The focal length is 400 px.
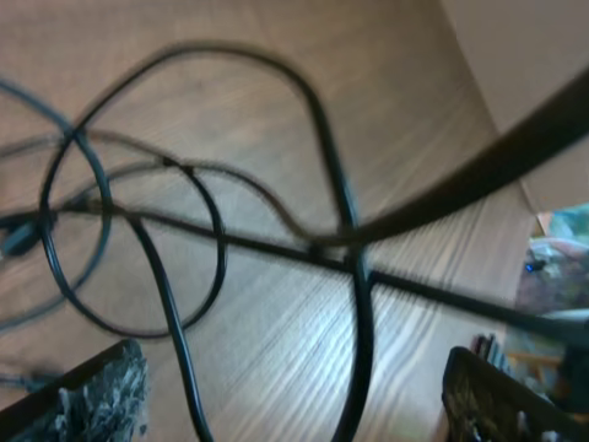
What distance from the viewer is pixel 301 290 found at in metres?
0.305

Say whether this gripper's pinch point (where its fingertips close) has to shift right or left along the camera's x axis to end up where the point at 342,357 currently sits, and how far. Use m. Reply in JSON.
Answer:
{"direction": "right", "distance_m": 0.039}

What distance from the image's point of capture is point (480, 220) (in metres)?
0.574

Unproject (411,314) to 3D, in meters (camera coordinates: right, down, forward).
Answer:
(0.118, 0.095, 0.399)

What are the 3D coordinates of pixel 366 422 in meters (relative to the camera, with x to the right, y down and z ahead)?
(0.058, 0.164, 0.321)

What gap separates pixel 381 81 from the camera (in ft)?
1.525

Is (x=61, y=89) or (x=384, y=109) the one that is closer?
(x=61, y=89)

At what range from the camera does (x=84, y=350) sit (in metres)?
0.198

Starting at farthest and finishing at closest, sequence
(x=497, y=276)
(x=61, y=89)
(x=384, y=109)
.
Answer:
(x=497, y=276) → (x=384, y=109) → (x=61, y=89)

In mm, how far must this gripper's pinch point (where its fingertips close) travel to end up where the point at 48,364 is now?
152

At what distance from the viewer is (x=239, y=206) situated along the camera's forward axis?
11.16 inches

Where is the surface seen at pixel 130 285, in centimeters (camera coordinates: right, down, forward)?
(-9.0, 3.6, 22.0)

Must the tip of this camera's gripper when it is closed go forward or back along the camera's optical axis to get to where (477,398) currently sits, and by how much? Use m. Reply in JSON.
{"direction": "back", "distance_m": 0.017}

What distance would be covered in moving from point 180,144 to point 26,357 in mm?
147

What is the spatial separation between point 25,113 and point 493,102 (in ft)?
2.327

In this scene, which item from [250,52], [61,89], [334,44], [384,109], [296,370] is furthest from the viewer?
[384,109]

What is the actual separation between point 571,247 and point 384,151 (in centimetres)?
223.5

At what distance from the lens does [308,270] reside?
0.315m

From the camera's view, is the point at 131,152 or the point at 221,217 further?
the point at 221,217

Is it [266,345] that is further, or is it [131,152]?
[266,345]

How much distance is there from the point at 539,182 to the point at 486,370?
30.22 inches

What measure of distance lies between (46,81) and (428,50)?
0.527m

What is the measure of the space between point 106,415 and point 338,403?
0.257 meters

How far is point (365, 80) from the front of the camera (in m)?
0.439

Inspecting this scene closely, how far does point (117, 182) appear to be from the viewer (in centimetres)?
22.8

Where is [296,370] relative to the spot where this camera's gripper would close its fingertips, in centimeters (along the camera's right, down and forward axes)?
(0.1, 7.3, 19.0)

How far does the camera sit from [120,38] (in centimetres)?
25.0
